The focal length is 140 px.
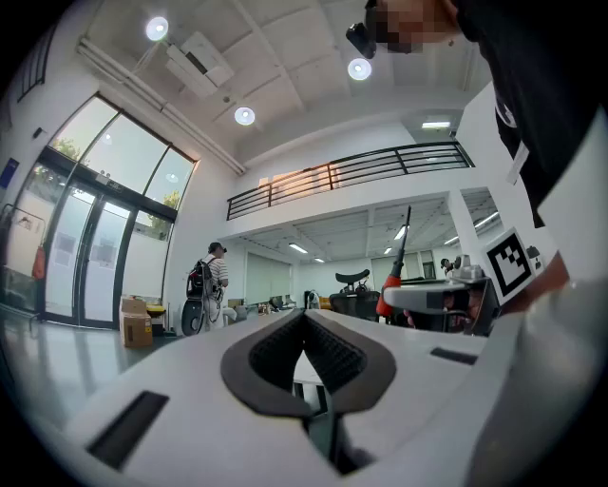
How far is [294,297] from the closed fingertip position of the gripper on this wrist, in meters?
7.666

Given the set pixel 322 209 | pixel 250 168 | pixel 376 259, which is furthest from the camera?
pixel 376 259

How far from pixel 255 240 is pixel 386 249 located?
524.0 centimetres

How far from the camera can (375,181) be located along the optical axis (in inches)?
91.40

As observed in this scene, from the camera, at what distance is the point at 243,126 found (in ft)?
12.308

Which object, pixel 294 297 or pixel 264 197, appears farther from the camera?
pixel 294 297

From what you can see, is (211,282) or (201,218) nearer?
(211,282)

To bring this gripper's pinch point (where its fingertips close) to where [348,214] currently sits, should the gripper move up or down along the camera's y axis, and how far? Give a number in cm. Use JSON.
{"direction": "up", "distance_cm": 66.0}

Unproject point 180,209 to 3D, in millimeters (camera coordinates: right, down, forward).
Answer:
(-2901, -756, 2770)

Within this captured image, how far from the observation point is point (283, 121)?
3.855 meters

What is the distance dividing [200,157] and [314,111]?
11.959 ft

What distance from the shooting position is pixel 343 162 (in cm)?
293.8

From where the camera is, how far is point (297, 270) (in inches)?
296.61

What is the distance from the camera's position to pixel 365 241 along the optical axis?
4.801 m

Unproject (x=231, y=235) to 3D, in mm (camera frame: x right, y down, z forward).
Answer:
(-1849, -156, 3478)

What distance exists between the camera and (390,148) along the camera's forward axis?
98.43 inches

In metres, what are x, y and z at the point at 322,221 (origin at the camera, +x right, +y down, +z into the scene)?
(0.472, -0.492, 3.417)

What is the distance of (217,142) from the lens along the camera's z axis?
11.753 ft

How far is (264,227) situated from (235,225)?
95.1 centimetres

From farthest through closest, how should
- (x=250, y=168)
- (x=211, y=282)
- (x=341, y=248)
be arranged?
1. (x=341, y=248)
2. (x=250, y=168)
3. (x=211, y=282)

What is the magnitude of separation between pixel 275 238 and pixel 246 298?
7.471 ft

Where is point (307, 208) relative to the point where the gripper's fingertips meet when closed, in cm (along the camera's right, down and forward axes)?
(7.7, -69.0, 263.2)

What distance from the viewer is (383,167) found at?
2.566 m

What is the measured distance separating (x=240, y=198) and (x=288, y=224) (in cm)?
199.0

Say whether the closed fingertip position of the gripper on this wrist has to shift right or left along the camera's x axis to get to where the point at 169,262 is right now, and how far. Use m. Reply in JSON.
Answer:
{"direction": "left", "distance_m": 2.875}

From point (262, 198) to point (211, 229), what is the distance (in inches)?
64.42

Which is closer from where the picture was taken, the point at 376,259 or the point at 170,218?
the point at 170,218
